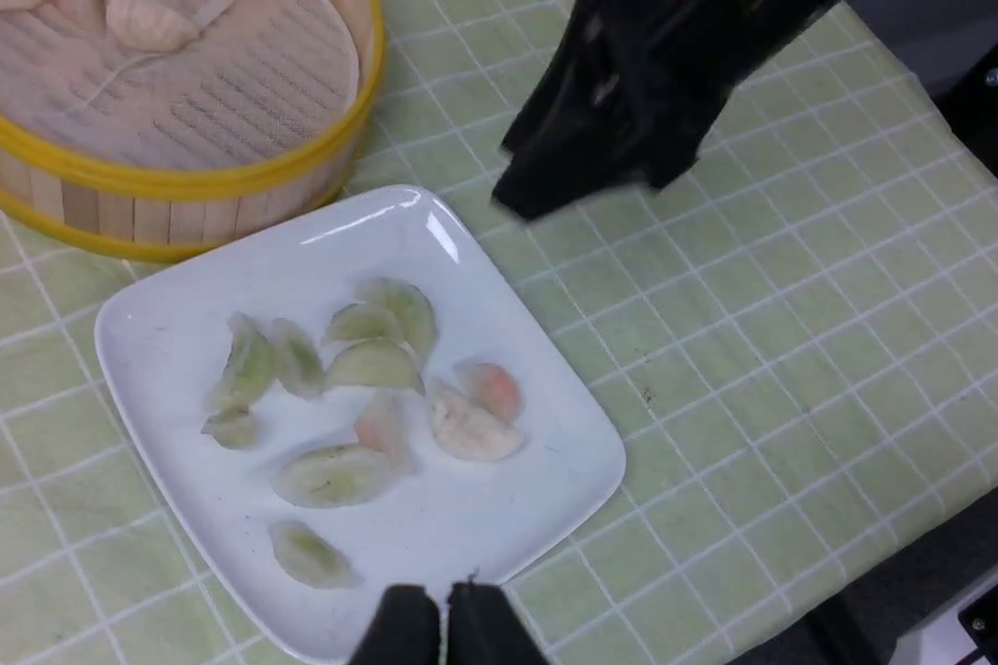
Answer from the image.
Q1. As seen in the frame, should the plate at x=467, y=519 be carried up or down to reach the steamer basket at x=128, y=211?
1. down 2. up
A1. 2

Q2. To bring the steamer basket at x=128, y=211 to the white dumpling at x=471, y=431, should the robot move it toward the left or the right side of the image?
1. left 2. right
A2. 2

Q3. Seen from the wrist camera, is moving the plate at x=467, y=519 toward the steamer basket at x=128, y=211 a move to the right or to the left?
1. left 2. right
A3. 1

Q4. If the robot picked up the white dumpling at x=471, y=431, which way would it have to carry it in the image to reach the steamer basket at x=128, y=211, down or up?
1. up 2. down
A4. 1

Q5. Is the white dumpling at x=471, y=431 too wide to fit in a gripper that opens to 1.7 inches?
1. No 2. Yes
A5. 1

